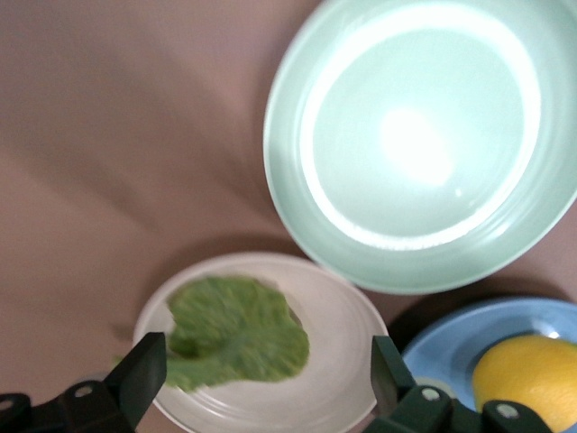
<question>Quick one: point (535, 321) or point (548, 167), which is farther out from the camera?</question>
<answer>point (535, 321)</answer>
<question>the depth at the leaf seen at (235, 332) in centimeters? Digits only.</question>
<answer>27.3</answer>
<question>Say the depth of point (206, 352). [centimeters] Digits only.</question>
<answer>28.2</answer>
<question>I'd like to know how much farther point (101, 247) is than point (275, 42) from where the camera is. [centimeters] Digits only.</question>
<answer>5.2</answer>
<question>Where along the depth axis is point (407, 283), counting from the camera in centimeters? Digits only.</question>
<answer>24.1</answer>
